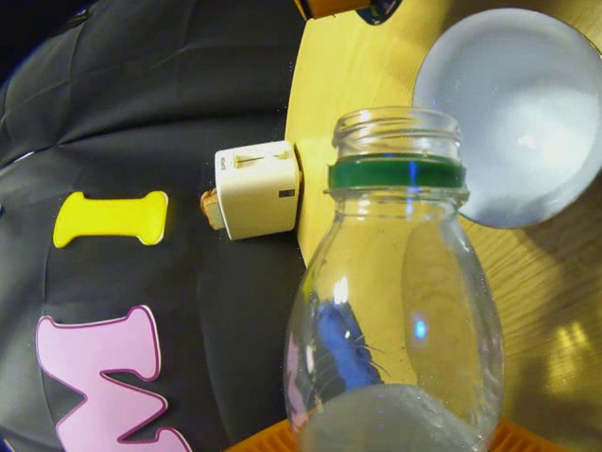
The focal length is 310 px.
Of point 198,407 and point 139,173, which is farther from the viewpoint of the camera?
point 139,173

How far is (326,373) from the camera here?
65mm

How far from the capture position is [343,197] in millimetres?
78

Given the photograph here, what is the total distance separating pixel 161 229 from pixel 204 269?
13.2 cm

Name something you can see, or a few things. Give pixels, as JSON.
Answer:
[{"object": "open teacup", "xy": [517, 114]}, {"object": "water bottle", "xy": [395, 322]}]

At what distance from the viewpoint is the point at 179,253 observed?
0.582 metres

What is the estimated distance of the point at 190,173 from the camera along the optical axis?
2.032 ft

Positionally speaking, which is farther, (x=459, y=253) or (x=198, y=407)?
(x=198, y=407)

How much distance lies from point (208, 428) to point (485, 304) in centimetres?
48.5

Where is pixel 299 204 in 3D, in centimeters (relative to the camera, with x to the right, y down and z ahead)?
(-0.5, -4.9, 61.9)

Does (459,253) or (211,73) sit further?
(211,73)

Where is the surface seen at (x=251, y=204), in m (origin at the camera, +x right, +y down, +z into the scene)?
(-0.093, -0.046, 0.561)

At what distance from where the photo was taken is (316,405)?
67 millimetres

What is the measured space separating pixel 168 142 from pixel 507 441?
0.725 metres

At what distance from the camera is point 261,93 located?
2.292 ft

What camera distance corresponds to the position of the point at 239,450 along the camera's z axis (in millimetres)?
78

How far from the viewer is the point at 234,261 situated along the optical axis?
24.12 inches

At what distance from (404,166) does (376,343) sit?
0.155 ft
